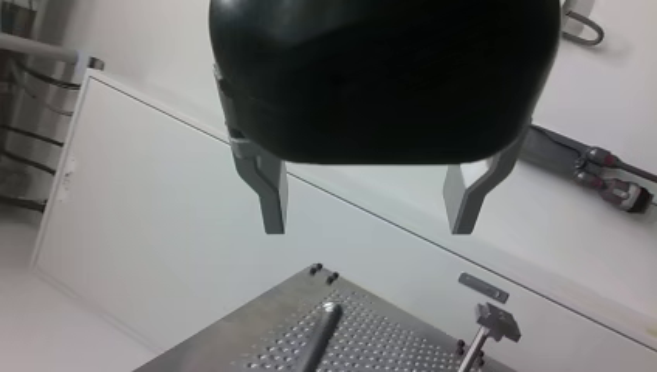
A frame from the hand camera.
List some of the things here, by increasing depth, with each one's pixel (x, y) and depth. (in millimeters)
1. dark metal rod: [313, 352]; 248 mm
2. silver metal clamp: [495, 323]; 488 mm
3. dark metal rod: [628, 168]; 1150 mm
4. white cabinet: [151, 222]; 1400 mm
5. dark metal rod: [31, 205]; 1778 mm

